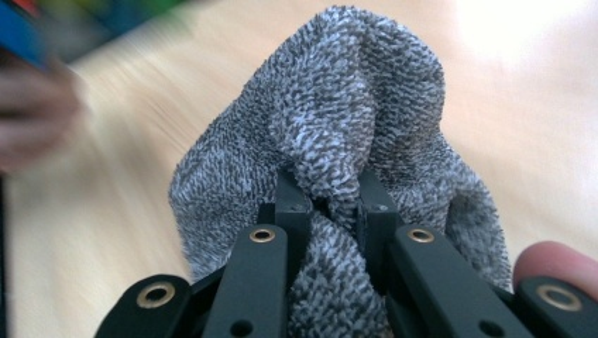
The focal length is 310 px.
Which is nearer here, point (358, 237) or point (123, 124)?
point (358, 237)

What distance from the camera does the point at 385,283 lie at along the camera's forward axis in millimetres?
77

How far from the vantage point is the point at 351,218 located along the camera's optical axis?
3.30 inches

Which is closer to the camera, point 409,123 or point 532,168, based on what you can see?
point 409,123

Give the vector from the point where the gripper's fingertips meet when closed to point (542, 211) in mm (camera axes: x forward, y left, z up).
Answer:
(37, -111, -15)

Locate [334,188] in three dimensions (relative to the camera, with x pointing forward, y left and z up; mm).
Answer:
(83, -10, -5)

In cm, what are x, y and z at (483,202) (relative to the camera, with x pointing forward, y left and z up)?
(11.5, -7.0, -1.3)

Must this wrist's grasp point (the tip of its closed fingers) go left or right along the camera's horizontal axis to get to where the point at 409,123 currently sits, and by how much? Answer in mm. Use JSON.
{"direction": "right", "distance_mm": 27}

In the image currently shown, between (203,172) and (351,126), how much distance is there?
63 millimetres

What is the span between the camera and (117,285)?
0.580 ft

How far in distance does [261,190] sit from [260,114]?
27mm

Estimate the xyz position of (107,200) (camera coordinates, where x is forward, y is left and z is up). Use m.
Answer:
(0.226, 0.141, -0.024)

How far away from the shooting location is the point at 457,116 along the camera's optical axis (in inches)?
7.99

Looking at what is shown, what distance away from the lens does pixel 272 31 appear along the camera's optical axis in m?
0.35

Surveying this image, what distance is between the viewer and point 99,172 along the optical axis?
252 millimetres

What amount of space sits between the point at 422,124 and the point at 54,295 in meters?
0.22

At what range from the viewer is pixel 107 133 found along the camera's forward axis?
0.954 feet

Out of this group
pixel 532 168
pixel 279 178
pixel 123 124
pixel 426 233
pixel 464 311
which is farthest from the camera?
pixel 123 124

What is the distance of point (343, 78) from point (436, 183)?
52mm

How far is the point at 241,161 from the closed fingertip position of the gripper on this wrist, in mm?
31

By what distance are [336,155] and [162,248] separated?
14.8 centimetres

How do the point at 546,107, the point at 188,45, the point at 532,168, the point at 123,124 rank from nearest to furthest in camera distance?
the point at 532,168 → the point at 546,107 → the point at 123,124 → the point at 188,45

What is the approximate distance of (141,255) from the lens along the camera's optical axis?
187 mm

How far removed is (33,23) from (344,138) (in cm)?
16.0

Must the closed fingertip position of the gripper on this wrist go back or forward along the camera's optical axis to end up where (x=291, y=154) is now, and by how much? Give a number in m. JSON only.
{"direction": "back", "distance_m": 0.022}

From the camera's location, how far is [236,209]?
4.47 inches

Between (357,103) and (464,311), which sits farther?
(357,103)
